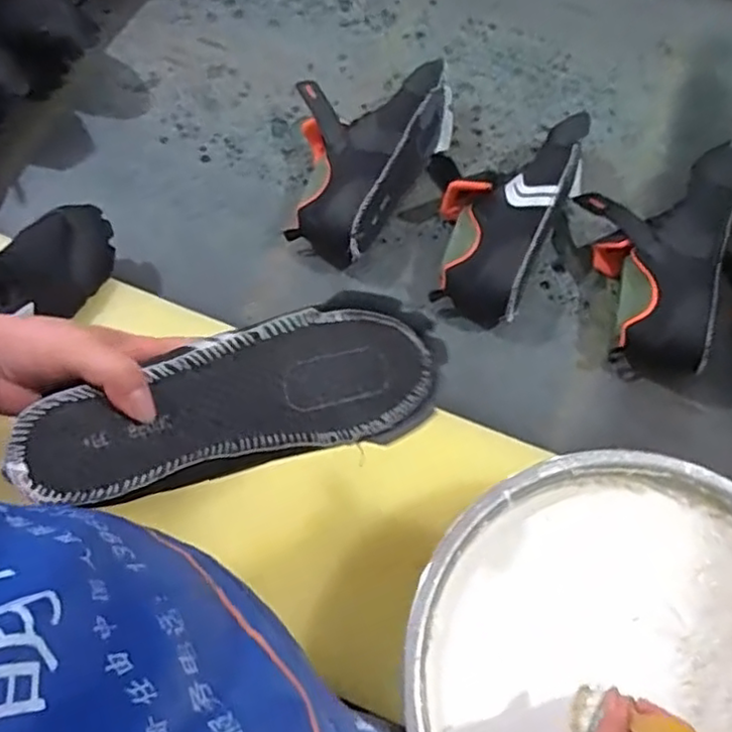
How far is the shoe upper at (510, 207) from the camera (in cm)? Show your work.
Edges: (580, 111), (469, 320)
True span ≈ 26.4 cm
Span in pixels = √((580 − 469)² + (320 − 111)²) = 237 px
Focal length ≈ 670 px
Depth = focal length × true span ÷ span in pixels = 670 × 26.4 ÷ 237 = 74.6 cm
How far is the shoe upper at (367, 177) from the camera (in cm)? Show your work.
Edges: (442, 59), (288, 240)
True span ≈ 27.0 cm
Span in pixels = √((442 − 288)² + (240 − 59)²) = 238 px
Depth = focal length × true span ÷ span in pixels = 670 × 27.0 ÷ 238 = 76.0 cm
